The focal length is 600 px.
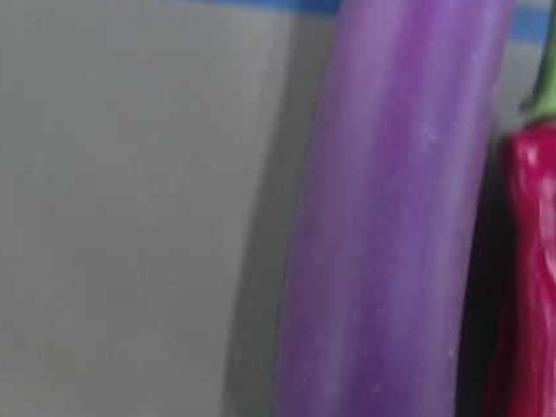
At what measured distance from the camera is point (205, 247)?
180 millimetres

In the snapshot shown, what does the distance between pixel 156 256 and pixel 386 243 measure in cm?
7.7

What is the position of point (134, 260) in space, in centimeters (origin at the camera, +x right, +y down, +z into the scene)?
(-4.2, 1.5, 18.2)

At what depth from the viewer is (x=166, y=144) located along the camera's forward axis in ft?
0.593

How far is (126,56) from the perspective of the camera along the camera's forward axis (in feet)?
0.593

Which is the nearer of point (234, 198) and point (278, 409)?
point (278, 409)

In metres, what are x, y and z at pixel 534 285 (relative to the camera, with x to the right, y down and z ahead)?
(0.061, 0.018, 0.140)

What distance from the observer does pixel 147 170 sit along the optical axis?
0.181 metres

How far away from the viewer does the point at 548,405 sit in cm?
14.1

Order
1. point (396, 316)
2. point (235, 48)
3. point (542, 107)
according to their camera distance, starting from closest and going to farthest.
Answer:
point (396, 316), point (542, 107), point (235, 48)

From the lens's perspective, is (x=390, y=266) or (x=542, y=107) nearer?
(x=390, y=266)

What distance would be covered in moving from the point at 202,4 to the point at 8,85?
0.202 feet

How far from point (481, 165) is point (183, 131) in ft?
0.283

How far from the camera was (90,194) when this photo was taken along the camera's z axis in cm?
18.3

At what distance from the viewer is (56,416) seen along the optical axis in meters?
0.186

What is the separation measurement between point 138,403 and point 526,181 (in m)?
0.128

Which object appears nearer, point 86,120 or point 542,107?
point 542,107

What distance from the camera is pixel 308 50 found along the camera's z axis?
176 mm

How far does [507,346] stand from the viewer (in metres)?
0.150

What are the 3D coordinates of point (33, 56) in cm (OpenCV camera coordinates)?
(-7.1, -4.4, 18.3)

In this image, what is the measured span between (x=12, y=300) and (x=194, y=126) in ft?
0.247

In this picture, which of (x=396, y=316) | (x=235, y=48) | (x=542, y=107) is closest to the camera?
(x=396, y=316)

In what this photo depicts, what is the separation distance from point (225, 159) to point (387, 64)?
62 mm
